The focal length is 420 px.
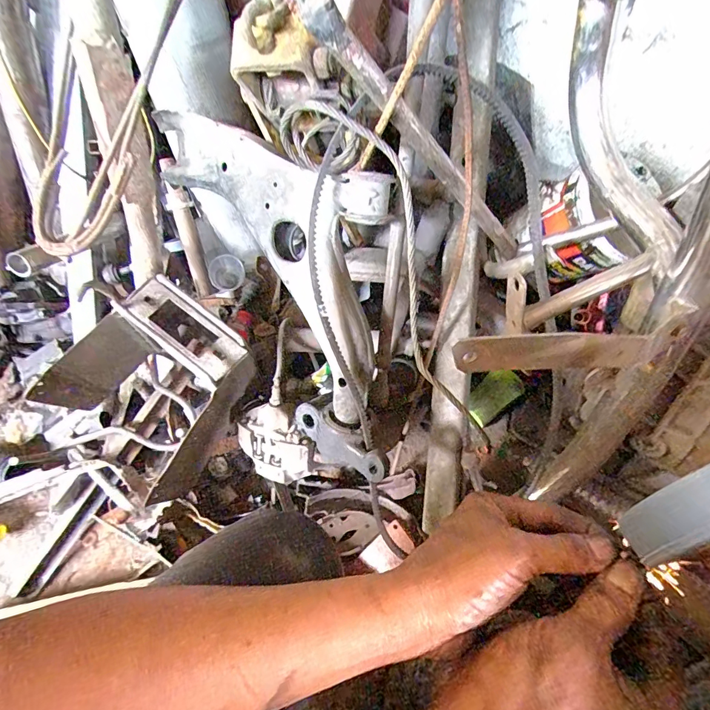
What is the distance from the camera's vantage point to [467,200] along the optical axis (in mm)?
487

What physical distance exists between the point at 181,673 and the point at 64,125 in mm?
823

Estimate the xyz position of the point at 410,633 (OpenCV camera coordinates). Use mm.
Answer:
(30, 151, 227)

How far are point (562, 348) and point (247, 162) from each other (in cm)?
42.3

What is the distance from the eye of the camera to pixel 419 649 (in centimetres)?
23.1

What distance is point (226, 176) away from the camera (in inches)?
21.84

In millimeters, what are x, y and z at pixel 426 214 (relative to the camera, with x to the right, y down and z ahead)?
(103, -202, 599)

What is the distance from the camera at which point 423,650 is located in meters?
0.231

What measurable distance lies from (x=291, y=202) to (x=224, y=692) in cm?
47.4

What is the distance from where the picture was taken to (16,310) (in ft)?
3.005

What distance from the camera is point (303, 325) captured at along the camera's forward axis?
71.9cm

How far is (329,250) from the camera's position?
0.488m

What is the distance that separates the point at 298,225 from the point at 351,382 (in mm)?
211

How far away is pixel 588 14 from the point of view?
0.447 m

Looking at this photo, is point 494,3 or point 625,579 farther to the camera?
point 494,3

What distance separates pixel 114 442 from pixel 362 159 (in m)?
0.674

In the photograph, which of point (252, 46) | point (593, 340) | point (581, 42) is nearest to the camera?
point (593, 340)

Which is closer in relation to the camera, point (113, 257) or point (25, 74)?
point (25, 74)

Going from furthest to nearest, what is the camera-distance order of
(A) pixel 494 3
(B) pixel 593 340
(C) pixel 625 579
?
(A) pixel 494 3
(B) pixel 593 340
(C) pixel 625 579

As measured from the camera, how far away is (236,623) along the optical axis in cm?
23.4

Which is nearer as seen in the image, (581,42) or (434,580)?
(434,580)

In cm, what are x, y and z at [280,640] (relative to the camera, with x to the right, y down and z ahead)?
(-4.0, 15.5, 22.7)

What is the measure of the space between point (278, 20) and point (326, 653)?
0.518 meters
